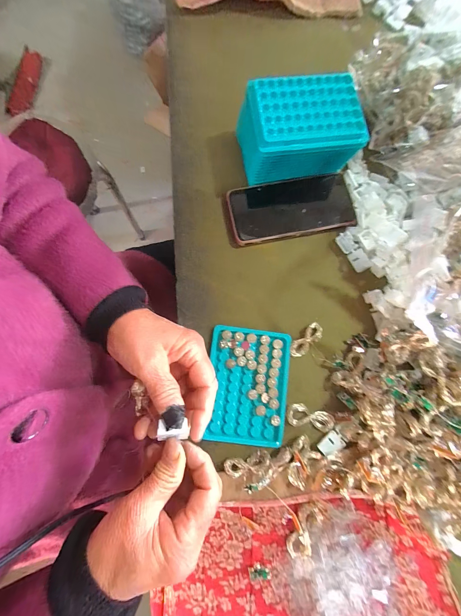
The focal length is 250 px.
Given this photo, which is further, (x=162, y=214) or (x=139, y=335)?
(x=162, y=214)

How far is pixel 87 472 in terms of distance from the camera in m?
0.279

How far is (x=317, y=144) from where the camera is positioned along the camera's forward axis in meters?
0.294

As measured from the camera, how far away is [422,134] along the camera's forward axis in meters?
0.326

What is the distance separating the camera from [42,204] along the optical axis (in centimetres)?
25.0

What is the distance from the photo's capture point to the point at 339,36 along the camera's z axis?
0.437 meters

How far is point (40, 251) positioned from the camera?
0.240m

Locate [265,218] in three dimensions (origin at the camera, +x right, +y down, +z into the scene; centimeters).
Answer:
(5.9, -14.9, 42.5)

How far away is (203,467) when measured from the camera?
22.1cm

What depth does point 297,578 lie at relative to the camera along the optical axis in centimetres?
26.9

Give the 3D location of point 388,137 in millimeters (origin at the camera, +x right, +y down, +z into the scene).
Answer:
(205, -220, 329)

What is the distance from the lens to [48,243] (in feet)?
0.784

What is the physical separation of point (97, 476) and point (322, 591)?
0.289 metres

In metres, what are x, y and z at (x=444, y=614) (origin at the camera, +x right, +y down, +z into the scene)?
(0.227, 0.325, 0.270)

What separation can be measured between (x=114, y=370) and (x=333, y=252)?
316 mm

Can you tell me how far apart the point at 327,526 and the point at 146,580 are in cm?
20.0

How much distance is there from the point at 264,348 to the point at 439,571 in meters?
0.304

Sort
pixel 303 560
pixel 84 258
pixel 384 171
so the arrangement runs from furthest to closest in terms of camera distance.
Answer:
pixel 384 171 > pixel 303 560 > pixel 84 258

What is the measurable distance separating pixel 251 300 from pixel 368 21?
0.511m

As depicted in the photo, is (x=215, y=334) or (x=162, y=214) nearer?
(x=215, y=334)

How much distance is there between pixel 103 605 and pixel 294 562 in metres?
0.194

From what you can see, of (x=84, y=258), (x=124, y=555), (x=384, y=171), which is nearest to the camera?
(x=124, y=555)
